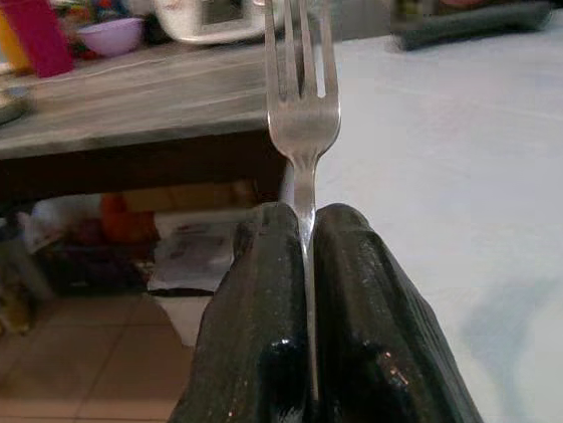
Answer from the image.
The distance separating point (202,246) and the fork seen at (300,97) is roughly 92 centimeters.
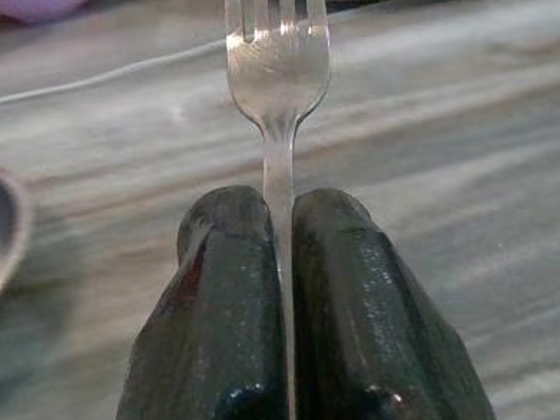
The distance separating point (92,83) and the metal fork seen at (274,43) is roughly 29 centimeters.
